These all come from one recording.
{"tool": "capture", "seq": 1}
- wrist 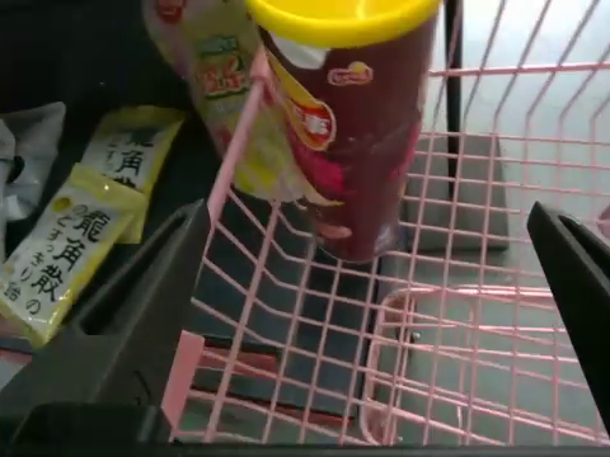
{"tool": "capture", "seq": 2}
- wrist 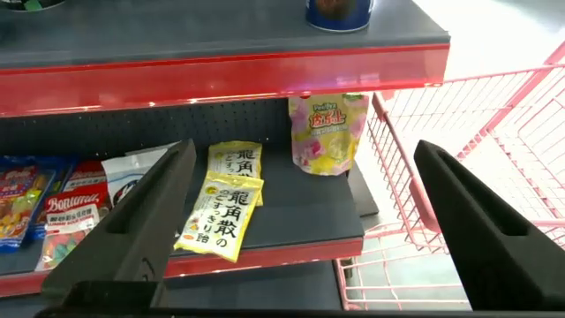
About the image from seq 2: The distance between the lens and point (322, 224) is sixty-one centimetres.
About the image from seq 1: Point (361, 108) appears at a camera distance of fifteen centimetres.
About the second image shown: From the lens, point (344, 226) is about sixty-one centimetres away.
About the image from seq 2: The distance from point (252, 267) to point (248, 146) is twenty-nine centimetres.
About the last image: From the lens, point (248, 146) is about seventy-three centimetres away.
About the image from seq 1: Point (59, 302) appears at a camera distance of forty-seven centimetres.
